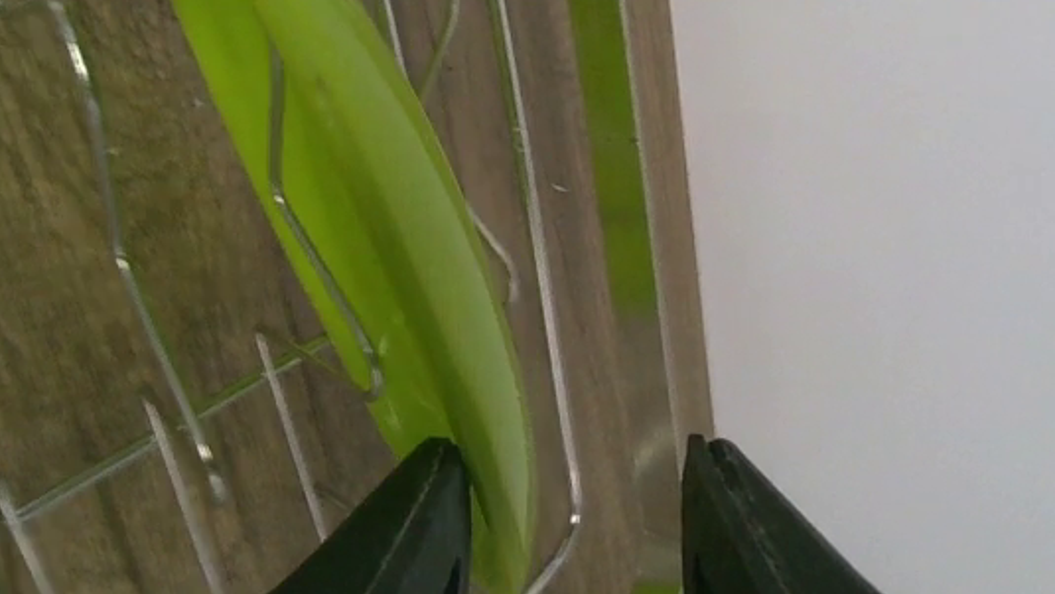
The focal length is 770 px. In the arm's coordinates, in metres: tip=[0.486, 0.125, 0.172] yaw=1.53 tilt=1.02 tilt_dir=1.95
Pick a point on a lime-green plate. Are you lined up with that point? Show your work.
Lime-green plate: pixel (367, 178)
Spot straight below the gripper: (51, 321)
Gap right in the image ≈ -0.022 m (measured parallel to the ground, though from here the point appears right of the landing spot)
Gap up in the image ≈ 0.039 m
Image right, in the arm's axes = (cos(yaw), sin(yaw)) = (cos(1.53), sin(1.53)) = (0.041, 0.999)
Image up, in the arm's axes = (-sin(yaw), cos(yaw)) = (-0.999, 0.041)
Move = gap right × image right + gap up × image up = -0.022 × (0.041, 0.999) + 0.039 × (-0.999, 0.041) = (-0.040, -0.020) m
Target = tip + move = (0.486, 0.125) + (-0.040, -0.020) = (0.446, 0.105) m
Distance to move = √((-0.040)² + (-0.020)²) = 0.045 m
Lined up (within 0.02 m)? 0.045 ≥ 0.02, so no
